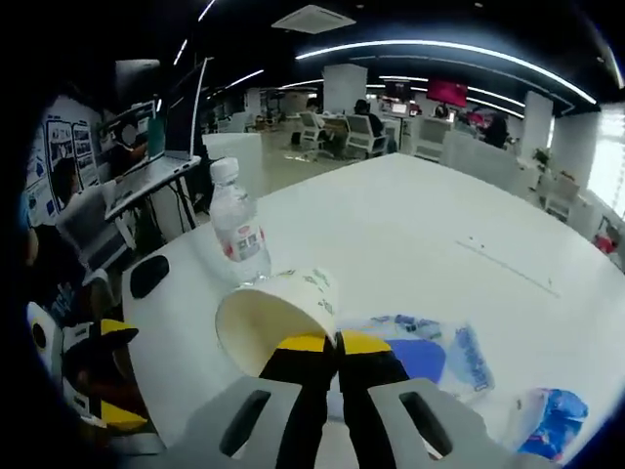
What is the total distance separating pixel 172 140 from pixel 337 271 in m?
0.580

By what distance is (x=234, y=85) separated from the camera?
12.118 feet

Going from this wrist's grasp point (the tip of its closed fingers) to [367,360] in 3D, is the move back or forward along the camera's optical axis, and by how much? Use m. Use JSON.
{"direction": "back", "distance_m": 0.049}

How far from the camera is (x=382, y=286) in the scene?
28.4 centimetres

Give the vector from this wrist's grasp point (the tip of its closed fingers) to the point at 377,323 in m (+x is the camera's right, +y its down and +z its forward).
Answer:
(0.042, 0.044, 0.097)

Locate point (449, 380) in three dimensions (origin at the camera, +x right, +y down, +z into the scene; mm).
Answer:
(123, 148, 153)

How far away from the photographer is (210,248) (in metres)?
0.346

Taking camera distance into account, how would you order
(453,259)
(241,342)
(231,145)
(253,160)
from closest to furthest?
(241,342)
(453,259)
(231,145)
(253,160)

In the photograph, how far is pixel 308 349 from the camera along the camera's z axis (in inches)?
3.18

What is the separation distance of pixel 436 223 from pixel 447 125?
2217mm

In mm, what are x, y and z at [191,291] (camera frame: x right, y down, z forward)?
(-219, 82, 261)

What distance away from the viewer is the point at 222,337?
3.79 inches

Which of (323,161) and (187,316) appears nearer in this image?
(187,316)

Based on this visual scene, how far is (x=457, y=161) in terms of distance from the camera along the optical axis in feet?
3.175

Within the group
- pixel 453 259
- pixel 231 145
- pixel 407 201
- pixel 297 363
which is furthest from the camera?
pixel 231 145

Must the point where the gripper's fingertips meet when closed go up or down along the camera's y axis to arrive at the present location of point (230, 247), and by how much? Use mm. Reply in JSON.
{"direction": "up", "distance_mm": 46}

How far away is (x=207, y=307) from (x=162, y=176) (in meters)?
0.302

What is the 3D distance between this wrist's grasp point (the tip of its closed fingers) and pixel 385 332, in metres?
0.113

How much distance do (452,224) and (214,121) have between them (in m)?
5.519

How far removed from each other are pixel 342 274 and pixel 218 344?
7.92 inches

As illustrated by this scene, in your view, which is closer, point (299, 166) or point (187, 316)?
point (187, 316)

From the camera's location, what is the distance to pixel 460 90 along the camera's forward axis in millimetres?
2098

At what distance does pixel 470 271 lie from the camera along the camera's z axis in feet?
0.993

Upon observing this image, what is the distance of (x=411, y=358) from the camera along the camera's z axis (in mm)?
182

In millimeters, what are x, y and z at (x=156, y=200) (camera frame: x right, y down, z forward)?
(-1268, -277, 1076)

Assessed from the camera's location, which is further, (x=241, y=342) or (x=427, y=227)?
(x=427, y=227)

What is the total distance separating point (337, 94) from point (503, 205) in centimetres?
483.0
